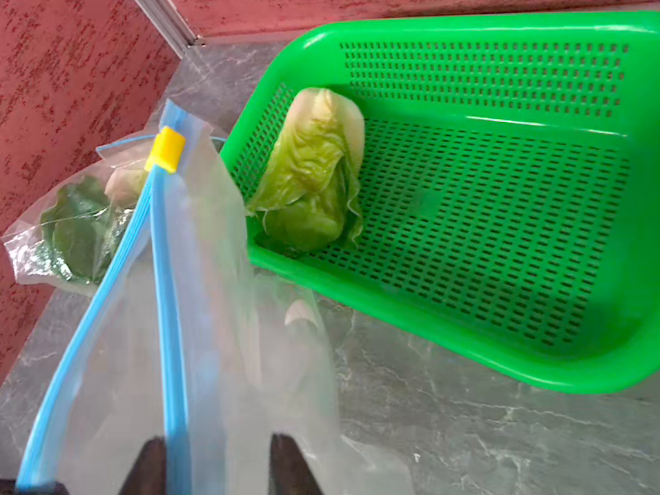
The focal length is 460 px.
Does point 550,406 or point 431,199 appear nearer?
point 550,406

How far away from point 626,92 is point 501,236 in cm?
13.7

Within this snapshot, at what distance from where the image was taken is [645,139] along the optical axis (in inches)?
17.37

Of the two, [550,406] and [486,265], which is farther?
[486,265]

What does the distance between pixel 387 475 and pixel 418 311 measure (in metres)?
0.139

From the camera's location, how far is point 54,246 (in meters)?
0.437

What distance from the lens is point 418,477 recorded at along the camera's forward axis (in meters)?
0.407

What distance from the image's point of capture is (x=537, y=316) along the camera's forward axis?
424 mm

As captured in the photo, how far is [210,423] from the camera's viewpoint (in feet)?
0.328

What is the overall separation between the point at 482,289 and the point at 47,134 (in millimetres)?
607

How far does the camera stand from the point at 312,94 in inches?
19.95

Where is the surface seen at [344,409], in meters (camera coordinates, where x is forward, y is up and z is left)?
(0.443, -0.132, -0.007)

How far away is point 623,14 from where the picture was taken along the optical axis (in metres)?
0.393

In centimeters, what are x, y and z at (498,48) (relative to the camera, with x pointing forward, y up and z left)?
(44.4, 16.4, -14.0)

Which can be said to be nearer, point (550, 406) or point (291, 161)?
point (550, 406)

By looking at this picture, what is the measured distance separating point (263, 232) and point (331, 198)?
3.19 inches

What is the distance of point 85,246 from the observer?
0.444m
